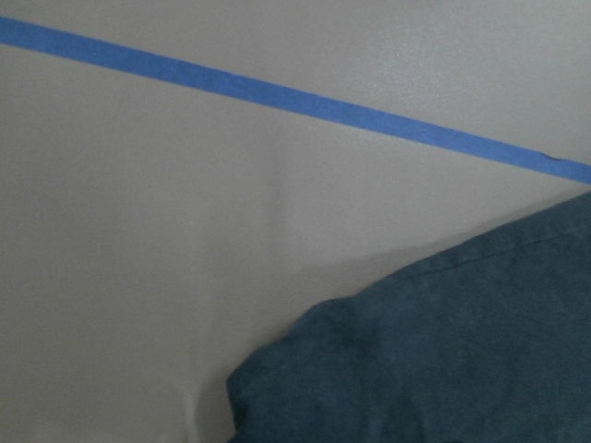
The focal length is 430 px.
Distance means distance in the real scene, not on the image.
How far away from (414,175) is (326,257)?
5.4cm

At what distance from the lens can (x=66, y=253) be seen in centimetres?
15.2

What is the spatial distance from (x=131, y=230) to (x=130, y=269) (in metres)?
0.01

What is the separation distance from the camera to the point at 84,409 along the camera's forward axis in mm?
149

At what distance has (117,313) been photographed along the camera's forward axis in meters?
0.15

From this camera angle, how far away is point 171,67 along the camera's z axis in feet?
0.55

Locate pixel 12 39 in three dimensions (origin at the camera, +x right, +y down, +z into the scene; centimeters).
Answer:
(-10.2, -6.7, 15.4)

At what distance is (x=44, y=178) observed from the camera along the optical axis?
0.15 meters

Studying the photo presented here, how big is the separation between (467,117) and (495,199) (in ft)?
0.13

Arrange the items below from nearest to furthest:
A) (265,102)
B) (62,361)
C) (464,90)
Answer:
(62,361)
(265,102)
(464,90)

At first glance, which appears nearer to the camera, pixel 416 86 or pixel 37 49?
pixel 37 49

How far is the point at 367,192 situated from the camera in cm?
18.1

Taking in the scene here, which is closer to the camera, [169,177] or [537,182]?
[169,177]

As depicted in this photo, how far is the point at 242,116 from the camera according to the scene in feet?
0.57

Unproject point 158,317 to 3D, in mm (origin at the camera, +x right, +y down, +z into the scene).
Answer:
(-50, 34, 157)

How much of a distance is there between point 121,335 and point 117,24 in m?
0.12

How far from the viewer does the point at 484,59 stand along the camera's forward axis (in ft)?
0.67

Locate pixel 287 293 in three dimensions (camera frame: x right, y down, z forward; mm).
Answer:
(-3, 28, 169)

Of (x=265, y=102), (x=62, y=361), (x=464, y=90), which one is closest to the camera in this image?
(x=62, y=361)

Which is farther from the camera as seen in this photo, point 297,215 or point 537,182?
point 537,182

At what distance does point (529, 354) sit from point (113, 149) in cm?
19.1

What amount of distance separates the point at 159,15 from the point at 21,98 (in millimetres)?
60

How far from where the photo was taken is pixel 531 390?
0.18 meters
